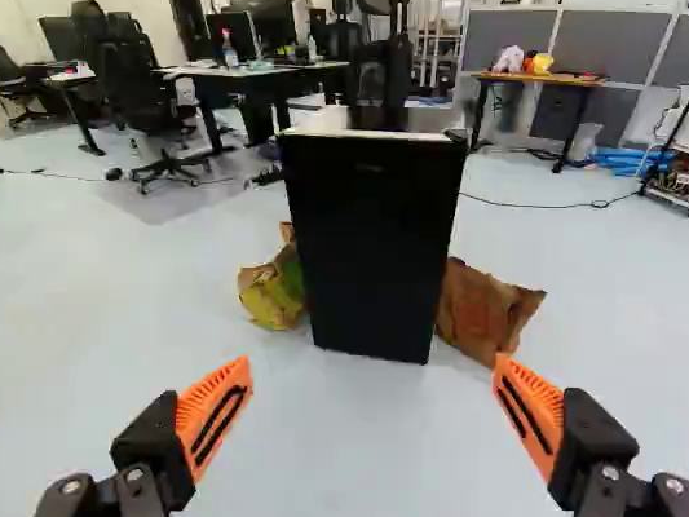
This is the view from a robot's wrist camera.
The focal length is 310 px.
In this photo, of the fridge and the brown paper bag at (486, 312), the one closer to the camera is the fridge.
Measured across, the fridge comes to 43.6 centimeters.
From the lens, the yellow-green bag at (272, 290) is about 124.2 centimeters away.
